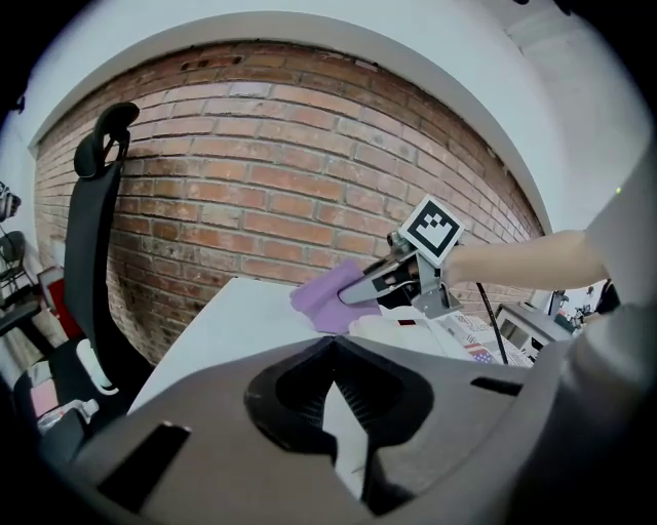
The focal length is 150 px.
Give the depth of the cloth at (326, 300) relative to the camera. 24 cm
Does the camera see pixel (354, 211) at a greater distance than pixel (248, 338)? yep
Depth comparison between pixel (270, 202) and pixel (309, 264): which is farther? pixel (309, 264)
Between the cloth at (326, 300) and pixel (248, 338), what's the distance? 15 cm
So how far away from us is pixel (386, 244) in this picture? 44 cm
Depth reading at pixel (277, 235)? 38 cm
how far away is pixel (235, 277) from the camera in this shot 39 cm
